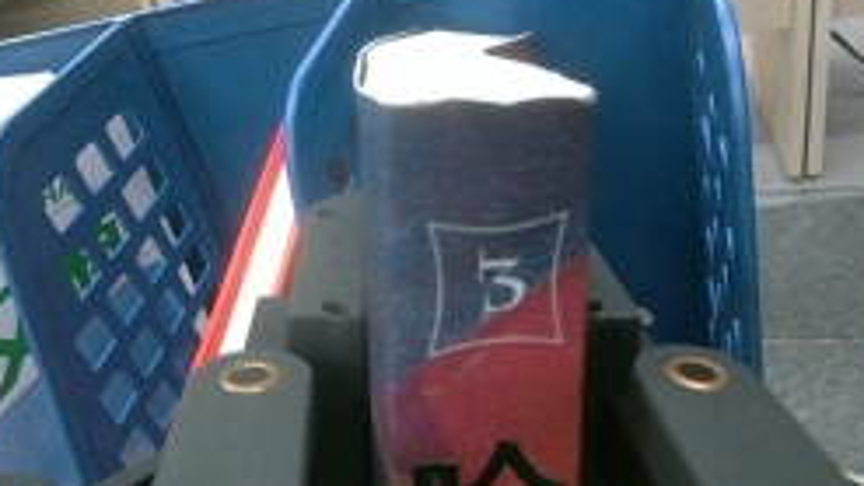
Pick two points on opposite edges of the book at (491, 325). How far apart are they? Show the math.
Real span: about 1.9 cm
Edge pixels: (369, 325), (582, 325)
Span in the image = 582 - 369 = 213 px
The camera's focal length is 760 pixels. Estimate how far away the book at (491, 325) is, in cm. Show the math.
Distance = focal length * real span / span in the image = 760 * 1.9 / 213 = 6.8 cm
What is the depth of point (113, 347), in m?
0.22
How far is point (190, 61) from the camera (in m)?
0.24
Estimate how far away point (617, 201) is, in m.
0.24
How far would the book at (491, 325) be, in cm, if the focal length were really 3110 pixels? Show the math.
Distance = focal length * real span / span in the image = 3110 * 1.9 / 213 = 27.7 cm
